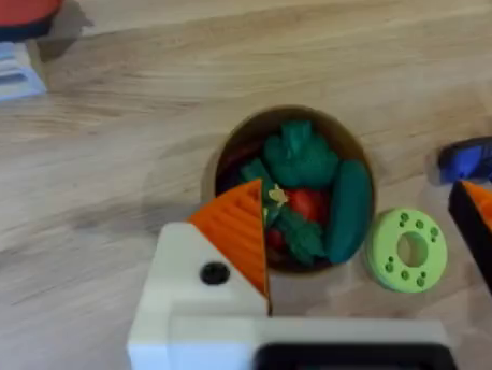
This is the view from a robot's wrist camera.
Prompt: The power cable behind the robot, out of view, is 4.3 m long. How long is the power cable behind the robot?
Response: The power cable is 4.3 m long.

Prompt: How about the vegetable at x=351, y=210, does it exceed 0.023 meters across?
Response: yes

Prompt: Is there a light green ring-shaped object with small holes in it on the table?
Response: Yes, there is a light green ring with small holes in it.

Prompt: What distance separates the bucket at x=295, y=144 from the vegetable at x=351, y=210? Answer in a sentence.
Response: distance from the bucket at x=295, y=144 to the vegetable at x=351, y=210 is roughly 0.069 meters

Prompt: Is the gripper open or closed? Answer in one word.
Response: Open

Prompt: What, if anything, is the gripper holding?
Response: The gripper isn't holding anything.

